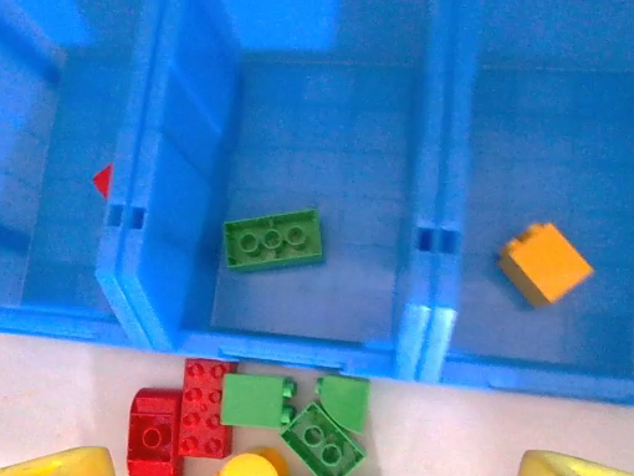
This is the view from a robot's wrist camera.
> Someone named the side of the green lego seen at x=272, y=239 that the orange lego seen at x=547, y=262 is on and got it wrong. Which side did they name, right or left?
left
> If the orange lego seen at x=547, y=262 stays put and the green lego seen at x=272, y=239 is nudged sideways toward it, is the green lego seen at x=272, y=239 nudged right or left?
right
